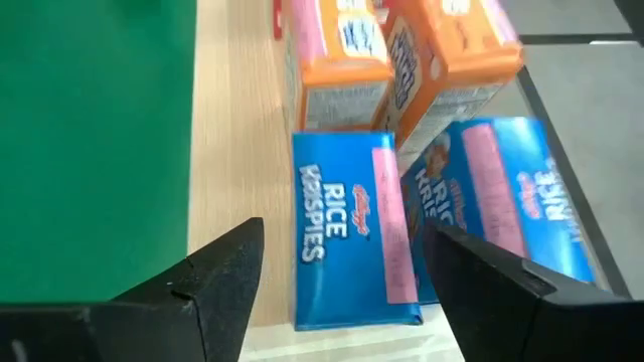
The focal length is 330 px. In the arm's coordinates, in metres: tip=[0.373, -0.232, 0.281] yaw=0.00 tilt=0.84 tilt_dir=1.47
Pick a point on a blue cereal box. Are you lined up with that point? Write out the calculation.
Blue cereal box: at (354, 270)
Spot straight below the gripper: (351, 235)
Gap right in the picture ≈ 0.000 m
Gap up in the picture ≈ -0.011 m
Picture right, in the arm's axes = (cos(yaw), sin(yaw)) = (cos(0.00), sin(0.00)) = (1.000, 0.000)
Picture up, in the arm's axes = (-sin(yaw), cos(yaw)) = (0.000, 1.000)
Move = gap right × picture right + gap up × picture up = 0.000 × (1.000, 0.000) + (-0.011) × (0.000, 1.000) = (0.000, -0.011) m
Target = tip + move = (0.373, -0.232) + (0.000, -0.011) = (0.373, -0.243) m
Distance to move = √(0.000² + (-0.011)²) = 0.011 m
Lined up (within 0.02 m)? 0.011 < 0.02, so yes
